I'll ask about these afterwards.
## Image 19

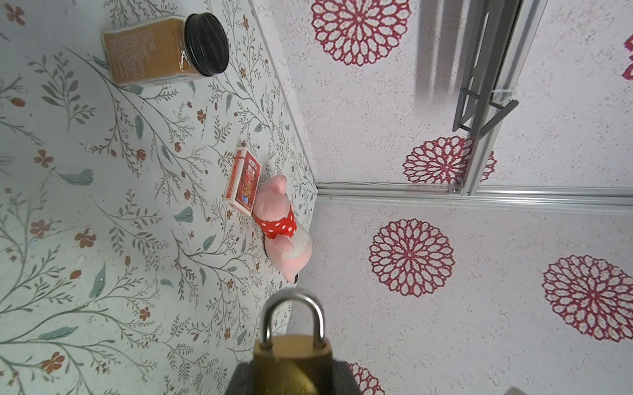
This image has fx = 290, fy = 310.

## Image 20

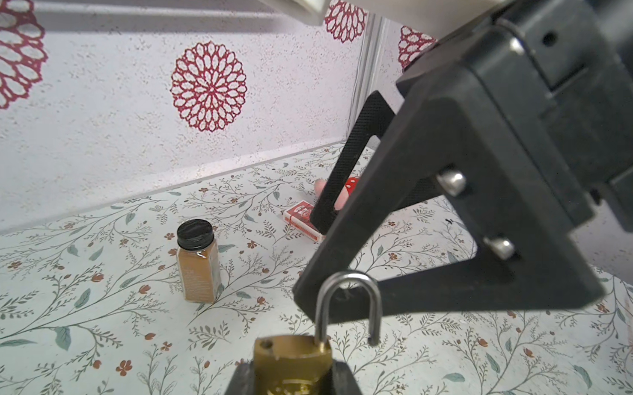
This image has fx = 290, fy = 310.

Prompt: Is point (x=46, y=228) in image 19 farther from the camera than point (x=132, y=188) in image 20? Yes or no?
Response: No.

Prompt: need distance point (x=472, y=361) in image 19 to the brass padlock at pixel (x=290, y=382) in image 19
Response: 0.698 meters.

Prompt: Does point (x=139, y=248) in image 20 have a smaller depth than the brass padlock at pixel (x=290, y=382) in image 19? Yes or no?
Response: No.

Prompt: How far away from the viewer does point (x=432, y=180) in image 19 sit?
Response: 0.826 meters.

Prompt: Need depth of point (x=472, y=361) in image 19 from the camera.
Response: 0.623 meters.

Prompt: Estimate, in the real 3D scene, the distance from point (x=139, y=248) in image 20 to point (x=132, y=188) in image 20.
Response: 0.190 meters.

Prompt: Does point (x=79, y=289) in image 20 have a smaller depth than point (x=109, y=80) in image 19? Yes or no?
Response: No.

